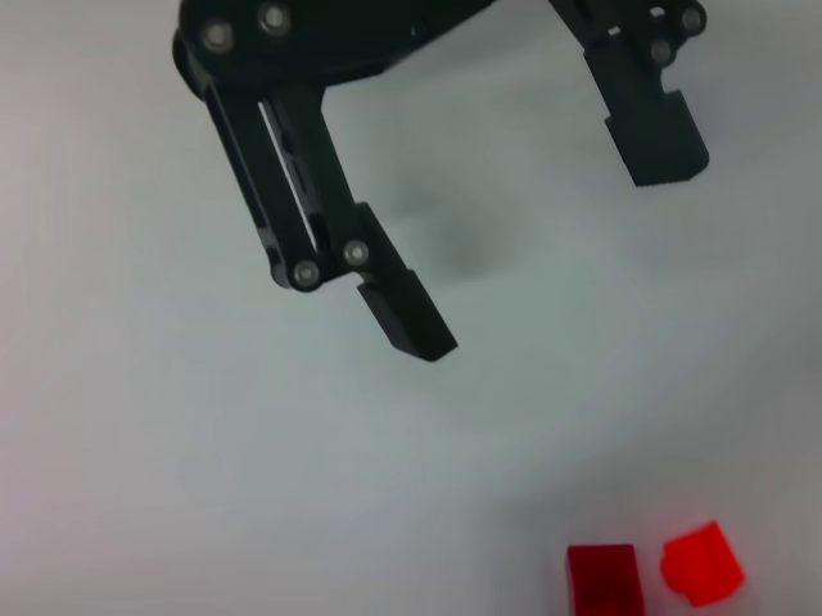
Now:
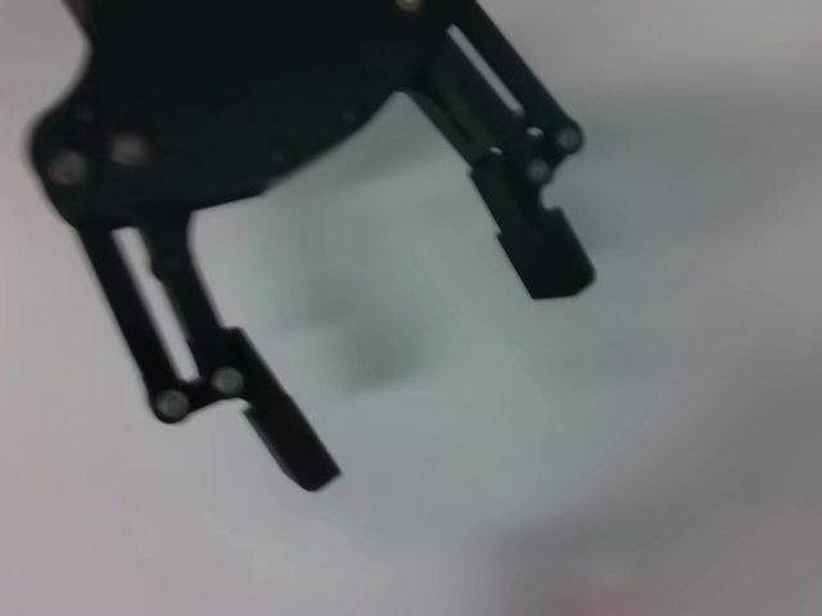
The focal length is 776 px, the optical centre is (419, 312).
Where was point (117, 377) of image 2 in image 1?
[198, 259]
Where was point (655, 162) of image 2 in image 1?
[749, 48]
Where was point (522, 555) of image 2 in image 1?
[598, 439]
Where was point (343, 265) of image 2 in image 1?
[420, 151]
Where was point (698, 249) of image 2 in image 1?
[790, 141]
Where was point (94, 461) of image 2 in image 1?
[179, 338]
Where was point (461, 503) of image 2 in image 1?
[539, 389]
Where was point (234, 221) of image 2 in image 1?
hidden
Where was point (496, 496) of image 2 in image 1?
[573, 383]
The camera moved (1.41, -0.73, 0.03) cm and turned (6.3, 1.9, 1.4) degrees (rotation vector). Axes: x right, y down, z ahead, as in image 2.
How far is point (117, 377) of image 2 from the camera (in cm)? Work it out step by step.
Match in image 1: (198, 259)
Lens distortion: small
Corrected for the turn = (198, 259) rotated by (-6.3, -1.9, -1.4) degrees = (170, 350)
Parallax in x = 170 - 117 = 53 px
Pixels from centre = 170 - 419 = -249 px
Depth = (focal length * move right - pixels from centre * move ahead) / parallax = (776 * 1.41 - (-249) * 0.03) / 53 = (1094.16 - (-7.47)) / 53 = 1101.63 / 53 = 20.8 cm
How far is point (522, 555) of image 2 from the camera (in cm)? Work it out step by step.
Match in image 1: (598, 439)
Lens distortion: small
Corrected for the turn = (598, 439) rotated by (-6.3, -1.9, -1.4) degrees = (579, 523)
Parallax in x = 579 - 522 = 57 px
Pixels from centre = 579 - 419 = 160 px
Depth = (focal length * move right - pixels from centre * move ahead) / parallax = (776 * 1.41 - 160 * 0.03) / 57 = (1094.16 - 4.8) / 57 = 1089.36 / 57 = 19.1 cm
